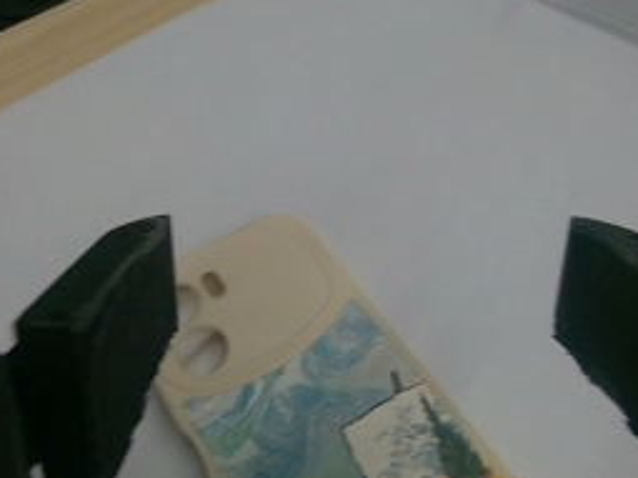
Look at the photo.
What's the 3D distance the spot at pixel [424, 21] to the spot at pixel [389, 223]? A rough figure will do. -> 16 centimeters.
Estimate the camera's range to the spot at pixel [424, 21]. A rough figure will do. -> 34 centimeters.
Tell me the distance from the camera to the spot at pixel [389, 223]. A rough figure will do. -> 25 centimeters.
Of the spot at pixel [81, 63] and the spot at pixel [534, 454], which has the smaller depth? -> The spot at pixel [534, 454].
Tell me how far into the scene the spot at pixel [374, 8] sits, measured from the camera. A rough figure will do. -> 34 centimeters.
